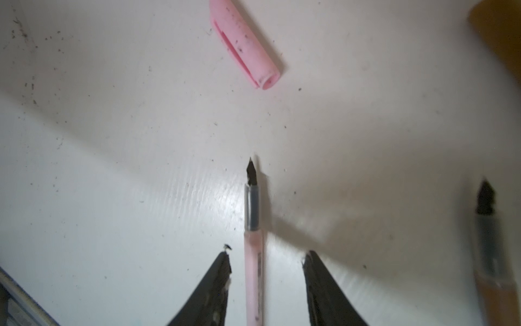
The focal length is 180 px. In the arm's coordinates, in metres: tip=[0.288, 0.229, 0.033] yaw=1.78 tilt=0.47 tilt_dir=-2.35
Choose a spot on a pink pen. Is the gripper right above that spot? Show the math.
Pink pen: pixel (254, 268)
Going straight down, the gripper lands at: (275, 237)
Offset right in the picture ≈ -0.014 m
Offset up in the picture ≈ -0.022 m
Picture right, in the arm's axes = (cos(yaw), sin(yaw)) = (cos(1.78), sin(1.78)) = (-0.208, 0.978)
Picture up, in the arm's axes = (-sin(yaw), cos(yaw)) = (-0.978, -0.208)
Move = offset right × picture right + offset up × picture up = -0.014 × (-0.208, 0.978) + (-0.022) × (-0.978, -0.208) = (0.024, -0.009) m
New position = tip + move = (0.288, 0.229) + (0.024, -0.009) = (0.312, 0.220) m
Length of the move = √(0.024² + (-0.009)²) = 0.026 m
Lined up (within 0.02 m)? 0.026 ≥ 0.02, so no
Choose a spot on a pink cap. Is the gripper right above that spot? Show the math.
Pink cap: pixel (247, 45)
Going straight down, the gripper lands at: (275, 237)
Offset right in the picture ≈ -0.012 m
Offset up in the picture ≈ 0.107 m
Picture right, in the arm's axes = (cos(yaw), sin(yaw)) = (cos(1.78), sin(1.78)) = (-0.208, 0.978)
Picture up, in the arm's axes = (-sin(yaw), cos(yaw)) = (-0.978, -0.208)
Move = offset right × picture right + offset up × picture up = -0.012 × (-0.208, 0.978) + 0.107 × (-0.978, -0.208) = (-0.102, -0.034) m
New position = tip + move = (0.288, 0.229) + (-0.102, -0.034) = (0.186, 0.195) m
Length of the move = √((-0.102)² + (-0.034)²) = 0.108 m
Lined up (within 0.02 m)? 0.108 ≥ 0.02, so no
